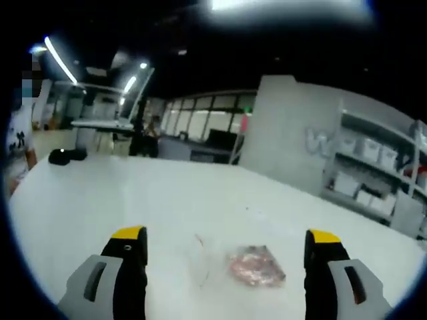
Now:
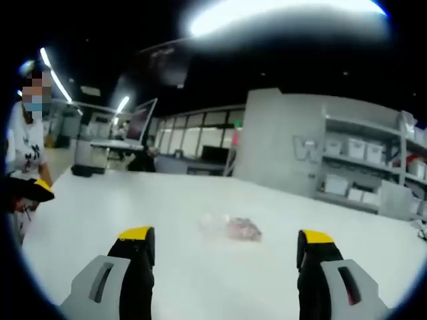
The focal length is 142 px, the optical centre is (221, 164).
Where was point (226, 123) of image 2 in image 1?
[235, 108]
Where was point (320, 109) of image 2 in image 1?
[337, 102]
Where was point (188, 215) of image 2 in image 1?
[175, 231]
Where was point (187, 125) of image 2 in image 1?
[194, 107]
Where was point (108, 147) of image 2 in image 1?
[94, 128]
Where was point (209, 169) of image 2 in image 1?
[214, 153]
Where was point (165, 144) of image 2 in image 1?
[171, 125]
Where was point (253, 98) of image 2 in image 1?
[266, 83]
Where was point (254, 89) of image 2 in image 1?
[268, 74]
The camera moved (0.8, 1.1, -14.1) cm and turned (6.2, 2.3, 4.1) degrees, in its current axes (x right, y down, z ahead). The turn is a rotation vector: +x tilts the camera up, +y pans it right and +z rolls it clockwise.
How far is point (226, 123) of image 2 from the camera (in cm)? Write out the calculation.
Match in image 1: (235, 108)
Lens distortion: small
Without the rotation = (235, 108) rotated by (-6.2, -2.3, -4.1) degrees = (226, 125)
Shift in y = 125 - 123 = 2 px, too small to triangulate
Depth ≈ 382.8 cm
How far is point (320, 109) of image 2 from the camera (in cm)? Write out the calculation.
Match in image 1: (337, 102)
Lens distortion: too large to triangulate
Depth ≈ 201.8 cm
